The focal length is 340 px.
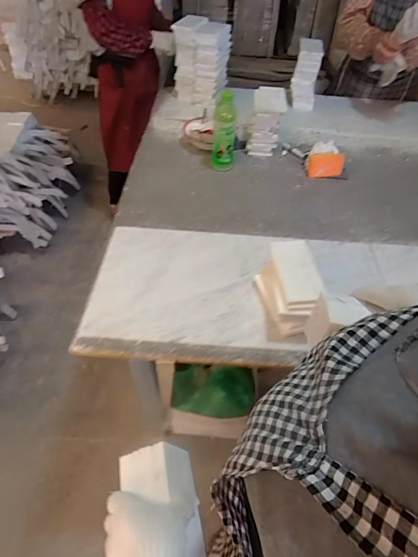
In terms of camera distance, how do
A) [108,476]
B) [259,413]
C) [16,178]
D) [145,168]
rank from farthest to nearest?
[16,178], [108,476], [145,168], [259,413]

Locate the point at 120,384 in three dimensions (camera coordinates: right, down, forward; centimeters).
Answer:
(-36.5, 43.7, 142.0)

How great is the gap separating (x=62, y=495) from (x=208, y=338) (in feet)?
3.136

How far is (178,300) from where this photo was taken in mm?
694

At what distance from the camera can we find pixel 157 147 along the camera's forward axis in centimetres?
111.6

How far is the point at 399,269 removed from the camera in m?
0.795

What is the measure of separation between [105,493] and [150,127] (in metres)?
1.271

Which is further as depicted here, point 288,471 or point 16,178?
point 16,178

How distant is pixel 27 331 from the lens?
1.618 m

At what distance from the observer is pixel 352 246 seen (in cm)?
83.7

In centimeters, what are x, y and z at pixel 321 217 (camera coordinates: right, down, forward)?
(29.7, -16.0, 90.8)

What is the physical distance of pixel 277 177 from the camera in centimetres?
102.9

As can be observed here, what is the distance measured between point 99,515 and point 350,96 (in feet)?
6.104

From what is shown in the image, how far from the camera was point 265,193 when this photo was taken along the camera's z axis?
985mm

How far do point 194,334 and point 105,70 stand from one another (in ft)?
4.092

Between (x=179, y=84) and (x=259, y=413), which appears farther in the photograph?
(x=179, y=84)

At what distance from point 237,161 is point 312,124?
1.531 feet

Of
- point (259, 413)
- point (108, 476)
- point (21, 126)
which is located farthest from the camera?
point (21, 126)

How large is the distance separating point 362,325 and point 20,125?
2.423 m

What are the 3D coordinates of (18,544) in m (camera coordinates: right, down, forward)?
(-0.593, 0.828, 1.071)

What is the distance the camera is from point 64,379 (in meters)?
1.387

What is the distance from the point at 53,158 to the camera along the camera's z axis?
2.062 m

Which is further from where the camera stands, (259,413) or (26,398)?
(26,398)
